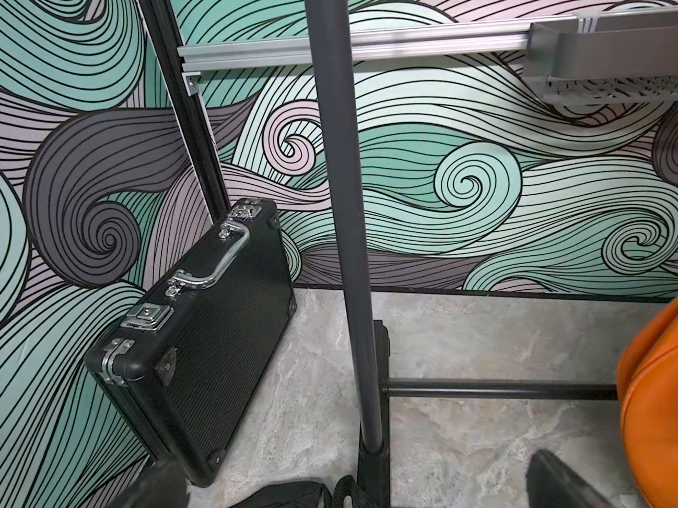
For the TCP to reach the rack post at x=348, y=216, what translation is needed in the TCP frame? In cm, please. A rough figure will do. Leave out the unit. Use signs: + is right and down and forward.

[0, -1, 16]

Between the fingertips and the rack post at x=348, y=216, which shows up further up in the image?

the rack post at x=348, y=216

